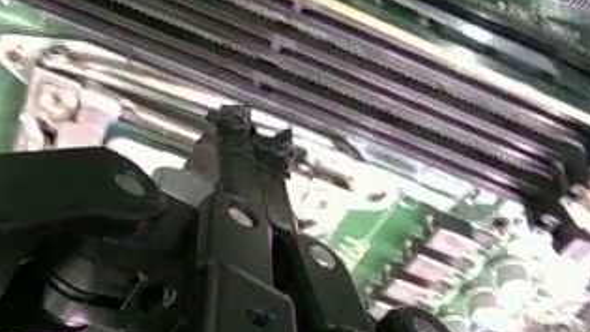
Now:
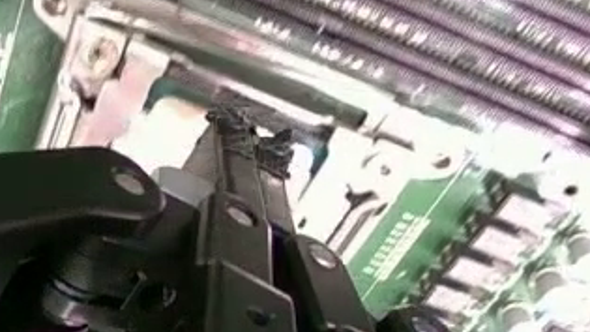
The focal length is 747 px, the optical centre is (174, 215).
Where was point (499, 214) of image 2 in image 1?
[430, 244]
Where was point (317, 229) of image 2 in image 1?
hidden
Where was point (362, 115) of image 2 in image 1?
[302, 154]
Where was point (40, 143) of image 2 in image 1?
hidden
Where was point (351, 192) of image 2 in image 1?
hidden
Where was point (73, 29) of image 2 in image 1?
[33, 76]
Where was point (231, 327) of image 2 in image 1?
on the gripper
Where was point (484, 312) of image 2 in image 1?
hidden
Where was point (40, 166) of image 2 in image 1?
on the gripper
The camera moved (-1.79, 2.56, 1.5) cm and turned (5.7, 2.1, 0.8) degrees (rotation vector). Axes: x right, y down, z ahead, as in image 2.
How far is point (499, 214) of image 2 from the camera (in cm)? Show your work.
Same point in image 1: (430, 244)
Lens distortion: small
With the camera's turn undone = (430, 244) rotated by (-5.7, -2.1, -0.8) degrees = (403, 315)
Parallax in y = 315 - 214 = 101 px
Pixels from centre = 315 - 215 = 100 px
Depth = (focal length × move down - pixels from centre × move ahead) / parallax = (747 × 2.56 - 100 × 1.5) / 101 = (1912.32 - 150) / 101 = 1762.32 / 101 = 17.4 cm
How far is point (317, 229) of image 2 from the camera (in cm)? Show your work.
Same point in image 1: hidden, so can't triangulate
Depth by eye ≈ 18.2 cm
